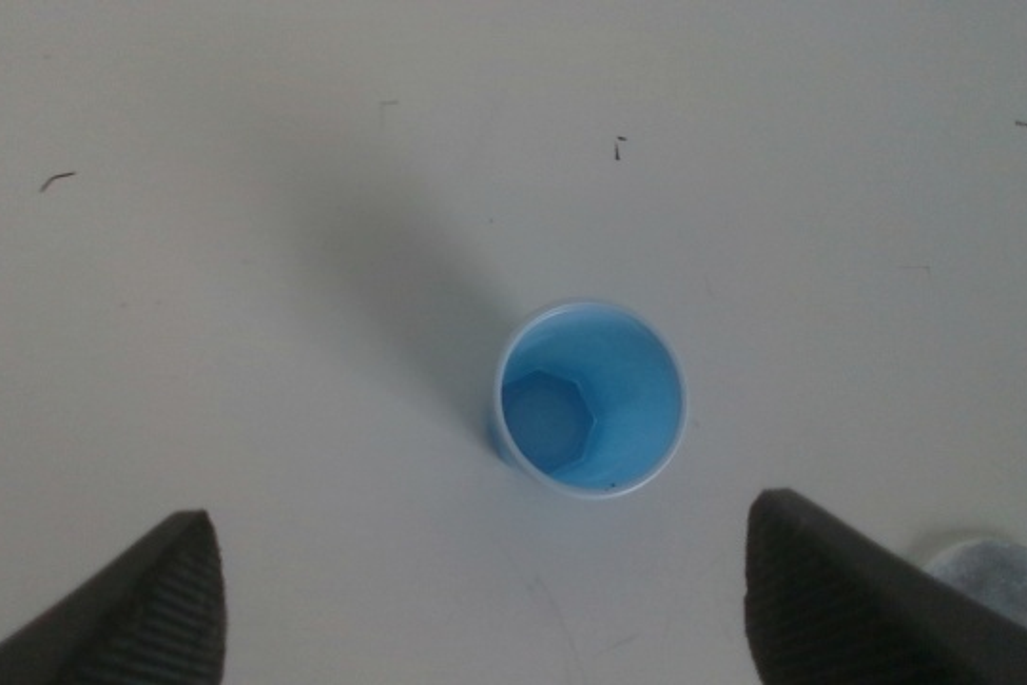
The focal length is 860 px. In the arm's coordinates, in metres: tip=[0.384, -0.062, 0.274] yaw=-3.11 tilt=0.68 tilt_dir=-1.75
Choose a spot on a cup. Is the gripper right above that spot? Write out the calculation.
Cup: pixel (592, 398)
Going straight down, the gripper lands at: (390, 586)
Error right in the picture ~ 0.087 m
Error up in the picture ~ 0.074 m
Picture right, in the arm's axes = (cos(yaw), sin(yaw)) = (cos(-3.11), sin(-3.11)) = (-1.000, -0.032)
Picture up, in the arm's axes = (-sin(yaw), cos(yaw)) = (0.032, -1.000)
Move = error right * picture right + error up * picture up = 0.087 * (-1.000, -0.032) + 0.074 * (0.032, -1.000) = (-0.085, -0.077) m
Target = tip + move = (0.384, -0.062) + (-0.085, -0.077) = (0.299, -0.139) m
Distance to move = sqrt((-0.085)**2 + (-0.077)**2) = 0.115 m
Lined up (within 0.02 m)? 0.115 >= 0.02, so no
